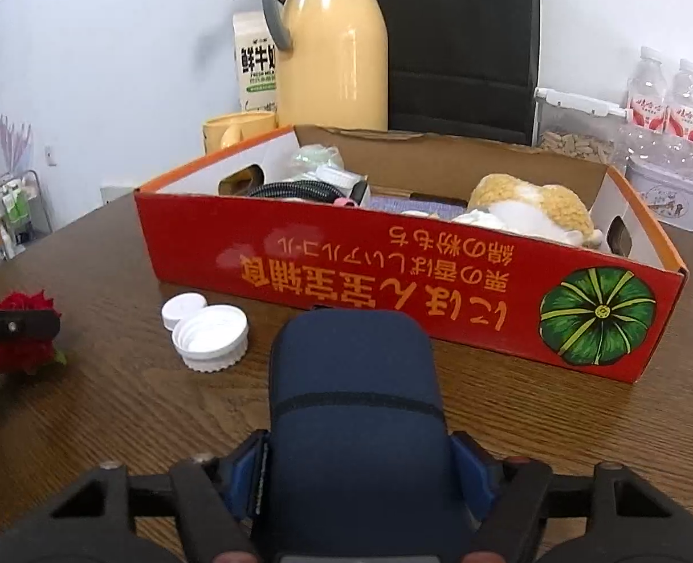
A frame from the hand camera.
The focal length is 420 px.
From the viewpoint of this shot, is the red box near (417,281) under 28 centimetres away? Yes.
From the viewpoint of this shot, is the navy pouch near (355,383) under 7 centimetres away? No.
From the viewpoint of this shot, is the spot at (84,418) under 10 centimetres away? No.
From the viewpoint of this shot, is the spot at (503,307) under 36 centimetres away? Yes.
